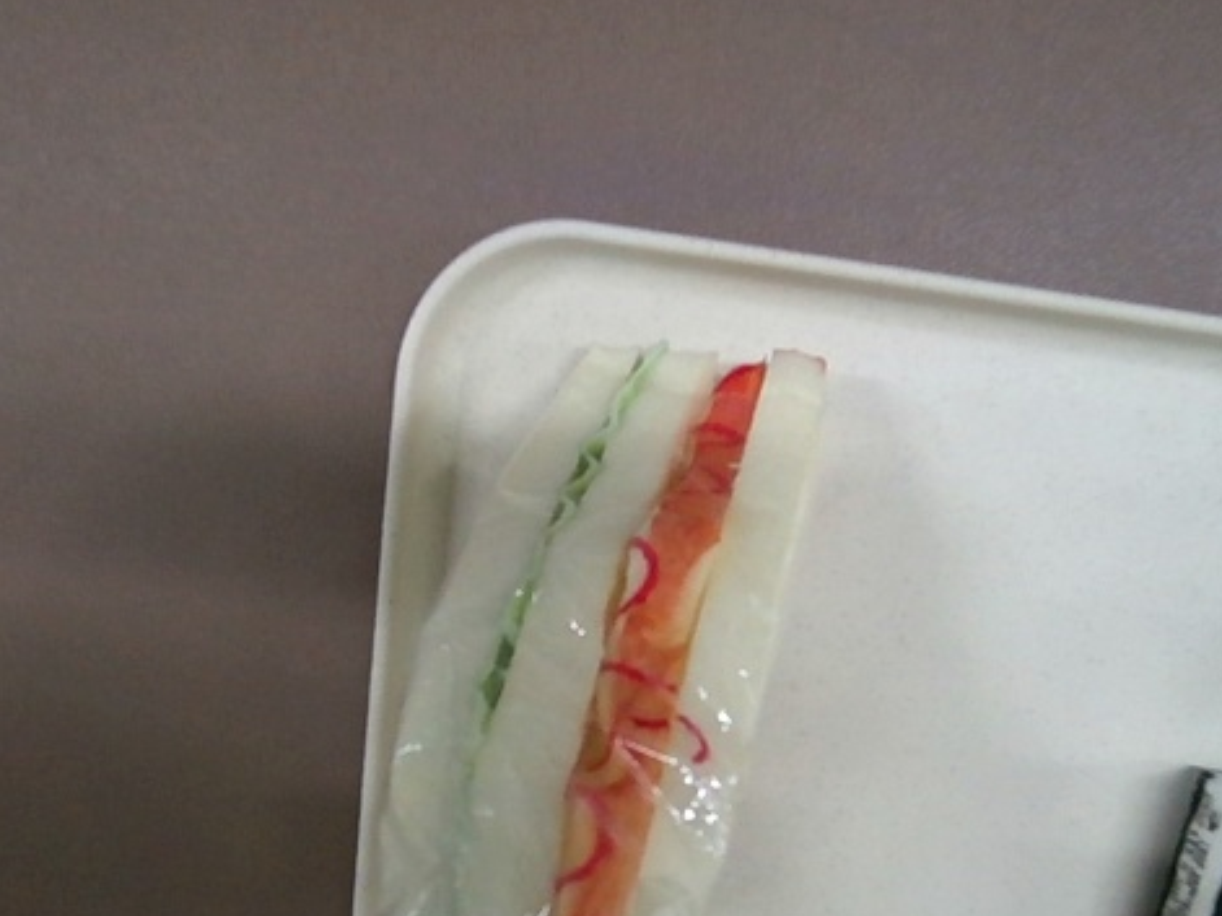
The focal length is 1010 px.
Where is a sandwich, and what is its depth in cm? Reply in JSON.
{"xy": [621, 678], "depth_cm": 13.2}
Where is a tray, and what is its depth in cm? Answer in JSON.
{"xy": [997, 626], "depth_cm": 21.5}
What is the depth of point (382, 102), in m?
0.20
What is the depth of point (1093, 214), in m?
0.20
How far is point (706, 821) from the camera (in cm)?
12.9
